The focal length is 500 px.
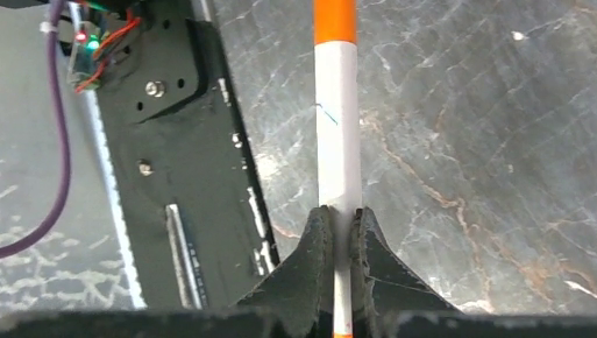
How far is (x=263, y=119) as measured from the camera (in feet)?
0.970

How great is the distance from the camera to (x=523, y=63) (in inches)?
8.34

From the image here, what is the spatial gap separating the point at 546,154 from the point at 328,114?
117 millimetres

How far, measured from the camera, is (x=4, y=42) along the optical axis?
0.449 m

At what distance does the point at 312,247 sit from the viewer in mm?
109

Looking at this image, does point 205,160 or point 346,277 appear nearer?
point 346,277

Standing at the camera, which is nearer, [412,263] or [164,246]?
[412,263]

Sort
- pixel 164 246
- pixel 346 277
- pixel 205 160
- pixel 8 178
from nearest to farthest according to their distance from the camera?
pixel 346 277 < pixel 205 160 < pixel 164 246 < pixel 8 178

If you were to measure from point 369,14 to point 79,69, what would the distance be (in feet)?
0.721

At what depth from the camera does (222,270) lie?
1.041 ft

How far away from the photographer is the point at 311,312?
2.93 inches

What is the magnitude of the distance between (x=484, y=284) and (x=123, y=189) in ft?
0.823

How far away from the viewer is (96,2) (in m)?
0.319

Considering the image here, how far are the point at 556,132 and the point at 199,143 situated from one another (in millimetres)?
209

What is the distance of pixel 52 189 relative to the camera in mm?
415

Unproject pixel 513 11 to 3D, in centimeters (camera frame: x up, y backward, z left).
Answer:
(7.0, -21.3, -9.6)

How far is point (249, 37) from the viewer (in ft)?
0.984

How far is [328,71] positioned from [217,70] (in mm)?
182

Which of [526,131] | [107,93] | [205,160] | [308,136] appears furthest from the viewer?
[107,93]

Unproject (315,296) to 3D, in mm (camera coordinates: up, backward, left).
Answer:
(-21, -83, -3)

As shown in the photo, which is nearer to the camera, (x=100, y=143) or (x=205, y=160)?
(x=205, y=160)

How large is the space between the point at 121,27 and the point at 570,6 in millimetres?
271

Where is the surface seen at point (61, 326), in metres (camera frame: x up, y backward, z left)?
(-0.011, -0.036, 0.016)
